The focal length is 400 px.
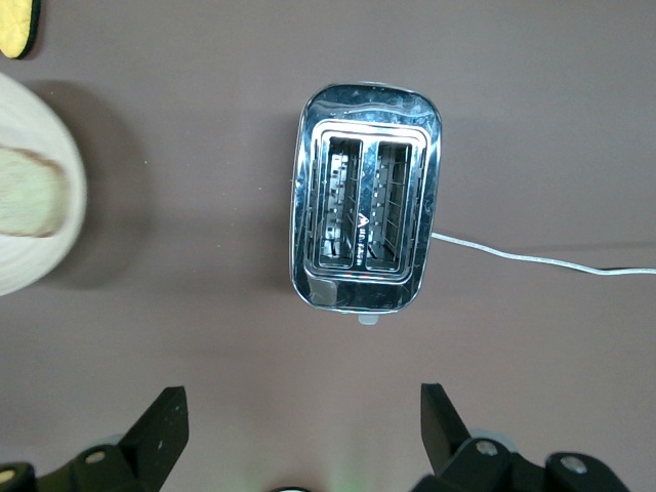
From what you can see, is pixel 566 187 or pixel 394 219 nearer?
pixel 394 219

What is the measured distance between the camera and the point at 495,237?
61.8 cm

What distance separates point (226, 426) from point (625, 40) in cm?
86.0

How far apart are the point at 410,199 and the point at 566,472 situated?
1.171 ft

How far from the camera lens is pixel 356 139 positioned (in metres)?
0.416

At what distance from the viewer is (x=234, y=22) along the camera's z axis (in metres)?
0.552

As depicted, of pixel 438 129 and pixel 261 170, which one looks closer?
pixel 438 129

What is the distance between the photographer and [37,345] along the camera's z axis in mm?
640

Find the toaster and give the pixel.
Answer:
(367,240)

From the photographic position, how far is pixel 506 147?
1.939ft

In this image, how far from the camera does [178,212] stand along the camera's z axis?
1.970ft

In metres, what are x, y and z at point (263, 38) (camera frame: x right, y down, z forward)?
(-0.094, -0.296, 0.557)

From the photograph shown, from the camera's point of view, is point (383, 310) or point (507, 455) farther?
point (383, 310)

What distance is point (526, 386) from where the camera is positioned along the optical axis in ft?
2.196

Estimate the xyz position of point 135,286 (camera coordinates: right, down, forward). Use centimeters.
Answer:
(-30.7, 6.1, 62.2)

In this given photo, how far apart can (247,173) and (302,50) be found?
192 mm

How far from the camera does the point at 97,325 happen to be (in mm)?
635

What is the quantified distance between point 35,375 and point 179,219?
1.203 ft
